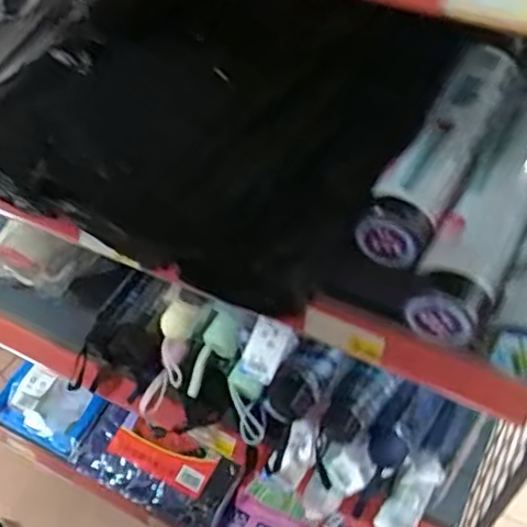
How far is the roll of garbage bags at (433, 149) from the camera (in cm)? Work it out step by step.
Endpoints: (499, 48), (373, 263)
Actual size ≈ 18.4 cm
Apparent size = sqrt((499 - 373)^2 + (263 - 48)^2) = 249 px
Focal length ≈ 690 px
Depth = focal length * actual size / apparent size = 690 * 18.4 / 249 = 51.0 cm
